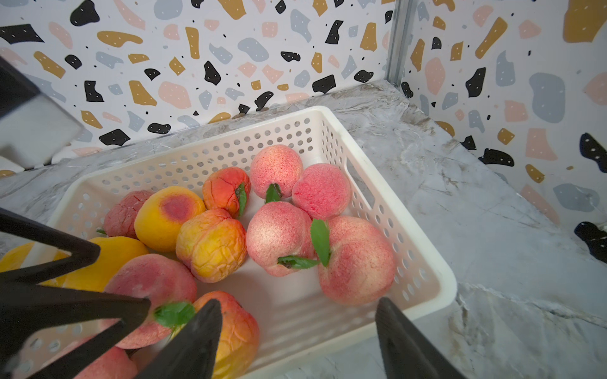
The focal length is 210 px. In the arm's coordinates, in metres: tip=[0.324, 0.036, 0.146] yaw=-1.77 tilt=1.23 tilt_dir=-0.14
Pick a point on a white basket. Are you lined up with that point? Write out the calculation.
White basket: pixel (308, 327)
Where the gripper would land if lowered vertically: (323, 358)
Error right in the picture ≈ -0.013 m
Error up in the picture ≈ 0.024 m
Picture right, in the arm's axes = (cos(yaw), sin(yaw)) = (cos(-1.77), sin(-1.77)) = (-0.198, -0.980)
Picture up, in the arm's axes = (-sin(yaw), cos(yaw)) = (0.980, -0.198)
Move = error right * picture right + error up * picture up = -0.013 * (-0.198, -0.980) + 0.024 * (0.980, -0.198) = (0.026, 0.008) m
Target = tip + move = (0.324, 0.036) + (0.026, 0.008) = (0.350, 0.044) m
Distance to move = sqrt(0.026^2 + 0.008^2) = 0.027 m
Lined up (within 0.02 m)? 0.027 >= 0.02, so no
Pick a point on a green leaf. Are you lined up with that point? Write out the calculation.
Green leaf: pixel (319, 229)
Where the gripper would land if lowered vertically: (323, 358)
Error right in the picture ≈ 0.007 m
Error up in the picture ≈ 0.070 m
Picture right, in the arm's axes = (cos(yaw), sin(yaw)) = (cos(-1.77), sin(-1.77)) = (-0.198, -0.980)
Picture up, in the arm's axes = (-sin(yaw), cos(yaw)) = (0.980, -0.198)
Move = error right * picture right + error up * picture up = 0.007 * (-0.198, -0.980) + 0.070 * (0.980, -0.198) = (0.067, -0.021) m
Target = tip + move = (0.324, 0.036) + (0.067, -0.021) = (0.391, 0.015) m
Distance to move = sqrt(0.067^2 + (-0.021)^2) = 0.070 m
Lined up (within 0.02 m)? 0.070 >= 0.02, so no
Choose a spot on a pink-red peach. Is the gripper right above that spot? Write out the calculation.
Pink-red peach: pixel (321, 190)
Where the gripper would land if lowered vertically: (323, 358)
Error right in the picture ≈ 0.011 m
Error up in the picture ≈ 0.128 m
Picture right, in the arm's axes = (cos(yaw), sin(yaw)) = (cos(-1.77), sin(-1.77)) = (-0.198, -0.980)
Picture up, in the arm's axes = (-sin(yaw), cos(yaw)) = (0.980, -0.198)
Move = error right * picture right + error up * picture up = 0.011 * (-0.198, -0.980) + 0.128 * (0.980, -0.198) = (0.123, -0.036) m
Target = tip + move = (0.324, 0.036) + (0.123, -0.036) = (0.447, 0.000) m
Distance to move = sqrt(0.123^2 + (-0.036)^2) = 0.128 m
Lined up (within 0.02 m)? 0.128 >= 0.02, so no
